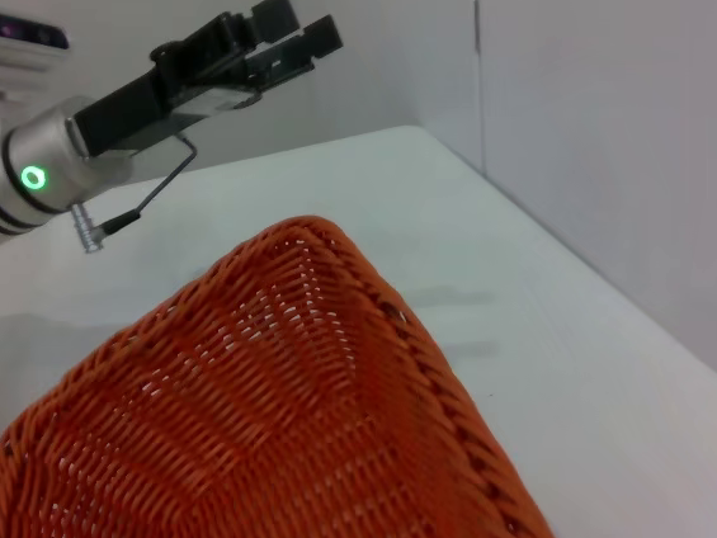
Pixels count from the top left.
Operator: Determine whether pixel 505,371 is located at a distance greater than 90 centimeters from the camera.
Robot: no
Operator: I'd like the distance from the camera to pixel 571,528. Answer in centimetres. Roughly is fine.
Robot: Maybe 40 centimeters.
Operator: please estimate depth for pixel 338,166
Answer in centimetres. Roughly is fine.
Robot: About 88 centimeters from the camera.
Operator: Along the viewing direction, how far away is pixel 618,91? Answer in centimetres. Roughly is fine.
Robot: Pixel 618,91 sits about 49 centimeters away.
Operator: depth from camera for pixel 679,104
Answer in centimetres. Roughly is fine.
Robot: About 43 centimeters from the camera.
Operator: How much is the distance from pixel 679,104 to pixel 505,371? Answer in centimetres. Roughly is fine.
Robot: The distance is about 20 centimeters.
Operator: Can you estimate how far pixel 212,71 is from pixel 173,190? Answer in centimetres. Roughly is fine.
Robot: Close to 47 centimeters.
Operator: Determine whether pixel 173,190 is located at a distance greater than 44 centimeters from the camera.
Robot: yes
